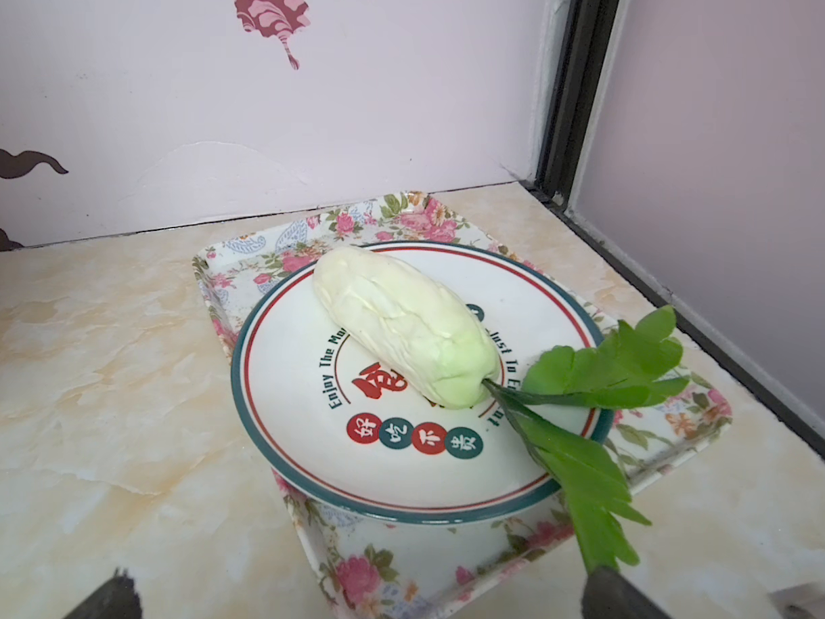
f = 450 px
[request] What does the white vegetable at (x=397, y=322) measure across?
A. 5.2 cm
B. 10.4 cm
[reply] A
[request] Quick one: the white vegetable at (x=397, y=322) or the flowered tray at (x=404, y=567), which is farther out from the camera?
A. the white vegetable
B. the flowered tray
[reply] A
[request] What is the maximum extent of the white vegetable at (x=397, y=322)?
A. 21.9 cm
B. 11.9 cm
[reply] B
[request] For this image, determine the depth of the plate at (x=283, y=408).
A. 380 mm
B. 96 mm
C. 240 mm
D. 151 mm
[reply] C
